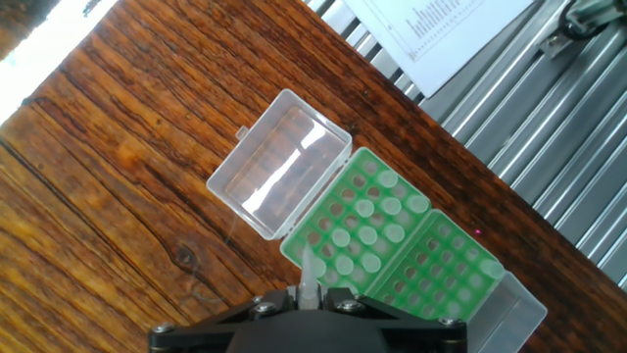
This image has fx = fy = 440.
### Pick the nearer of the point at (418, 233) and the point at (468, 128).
the point at (418, 233)

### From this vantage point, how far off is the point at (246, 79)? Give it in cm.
about 52.0 cm

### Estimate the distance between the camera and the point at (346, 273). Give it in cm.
about 39.0 cm

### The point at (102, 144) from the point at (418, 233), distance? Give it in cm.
about 36.2 cm

